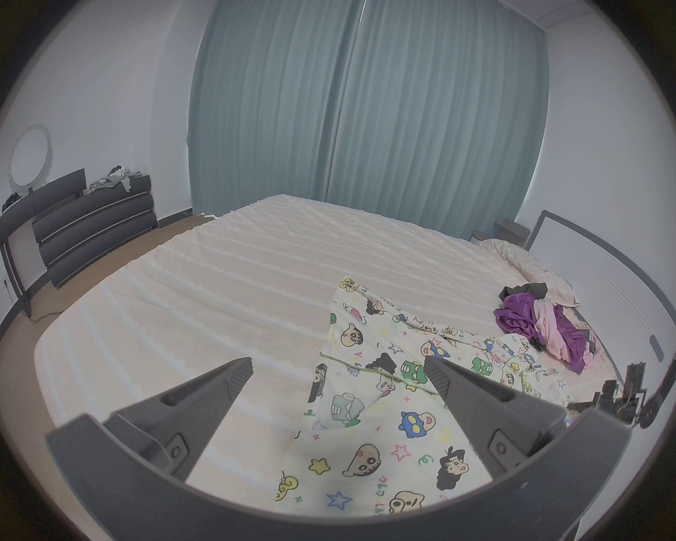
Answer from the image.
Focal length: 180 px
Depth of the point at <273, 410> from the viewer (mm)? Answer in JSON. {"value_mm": 193}
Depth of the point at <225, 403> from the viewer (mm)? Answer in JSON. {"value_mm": 64}
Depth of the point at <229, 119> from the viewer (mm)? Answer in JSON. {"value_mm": 1196}
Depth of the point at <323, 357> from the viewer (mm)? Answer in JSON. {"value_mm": 274}
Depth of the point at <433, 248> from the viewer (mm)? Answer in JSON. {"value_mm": 808}
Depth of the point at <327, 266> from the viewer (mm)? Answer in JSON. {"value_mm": 512}
